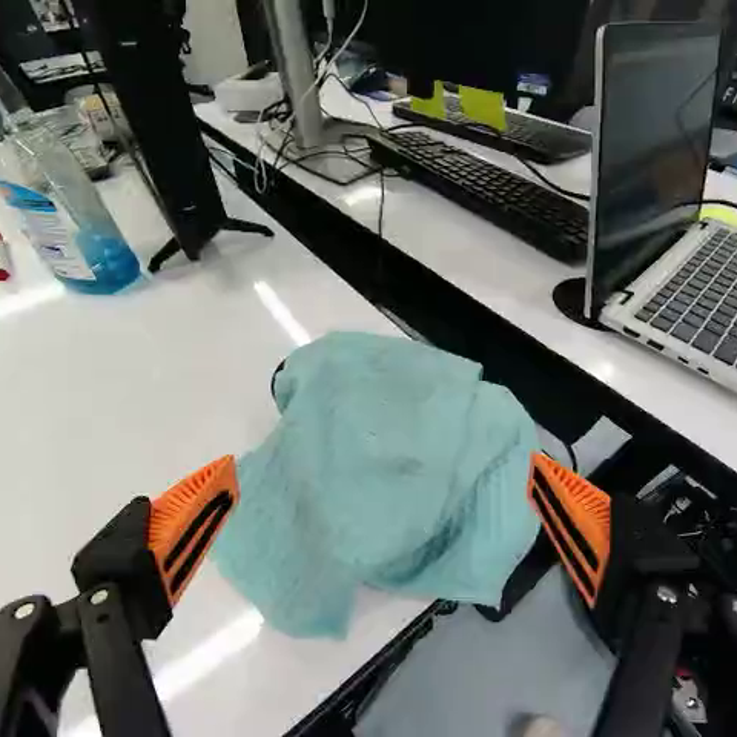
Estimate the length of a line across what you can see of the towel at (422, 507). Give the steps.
Physical size: about 20.0 cm
Edge pixels: (243, 457), (534, 539)
Size in the image = sqrt((534 - 243)^2 + (539 - 457)^2) = 302 px
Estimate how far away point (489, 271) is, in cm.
42.2
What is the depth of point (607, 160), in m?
0.289
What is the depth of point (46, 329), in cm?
36.9
